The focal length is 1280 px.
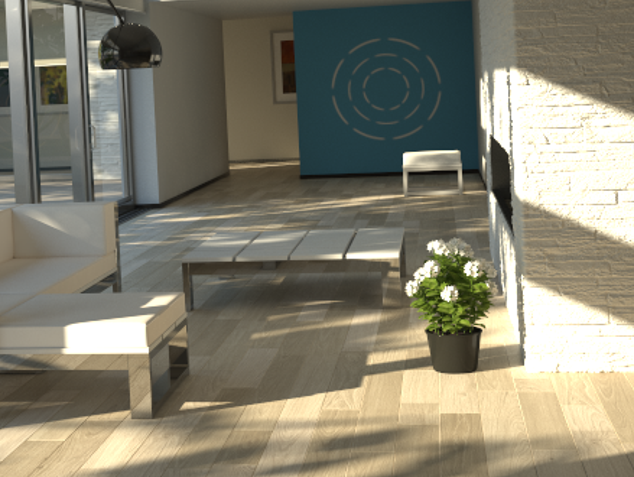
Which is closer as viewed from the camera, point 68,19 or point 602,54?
point 602,54

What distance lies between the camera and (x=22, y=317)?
5.19 m

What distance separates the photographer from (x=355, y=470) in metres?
4.31

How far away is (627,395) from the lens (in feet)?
17.1

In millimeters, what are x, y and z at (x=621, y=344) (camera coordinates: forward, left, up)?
(5571, -1255, -430)

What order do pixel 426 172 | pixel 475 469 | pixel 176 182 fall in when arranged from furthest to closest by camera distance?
1. pixel 426 172
2. pixel 176 182
3. pixel 475 469

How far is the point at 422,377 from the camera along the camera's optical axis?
5578 mm

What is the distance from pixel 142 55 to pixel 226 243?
2645 millimetres

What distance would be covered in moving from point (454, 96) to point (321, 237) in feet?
29.2

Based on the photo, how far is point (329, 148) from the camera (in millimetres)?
16755

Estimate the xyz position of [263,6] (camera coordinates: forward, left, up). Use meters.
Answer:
(15.22, 0.63, 2.78)

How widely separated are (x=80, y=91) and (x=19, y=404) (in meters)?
6.44

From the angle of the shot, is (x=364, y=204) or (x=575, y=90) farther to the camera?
(x=364, y=204)

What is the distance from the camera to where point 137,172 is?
44.4ft

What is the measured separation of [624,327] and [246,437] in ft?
5.83

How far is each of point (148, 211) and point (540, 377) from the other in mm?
8234

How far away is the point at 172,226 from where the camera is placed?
11.8m

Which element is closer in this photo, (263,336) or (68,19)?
(263,336)

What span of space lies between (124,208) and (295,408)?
27.1 feet

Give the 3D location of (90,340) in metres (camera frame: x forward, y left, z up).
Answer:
(5.00, 0.88, -0.40)

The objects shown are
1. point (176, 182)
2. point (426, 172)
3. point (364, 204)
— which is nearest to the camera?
point (364, 204)

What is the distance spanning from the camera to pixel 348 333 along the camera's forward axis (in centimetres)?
658

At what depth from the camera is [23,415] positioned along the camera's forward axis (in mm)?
5106
